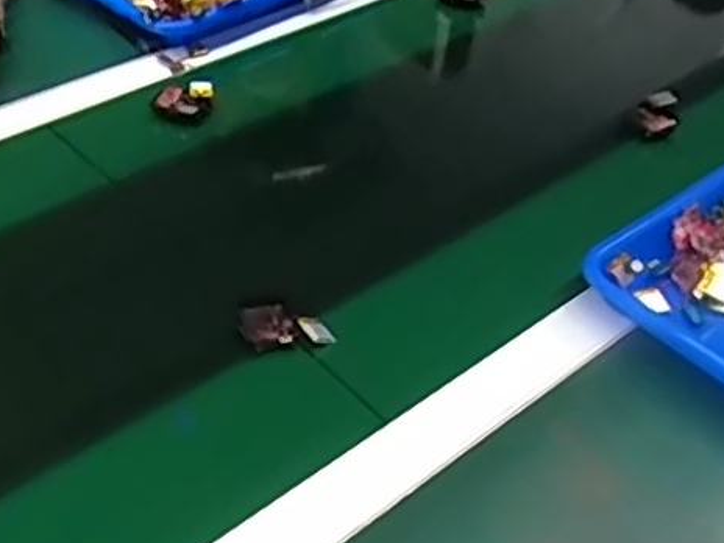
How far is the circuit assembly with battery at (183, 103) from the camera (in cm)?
79.0
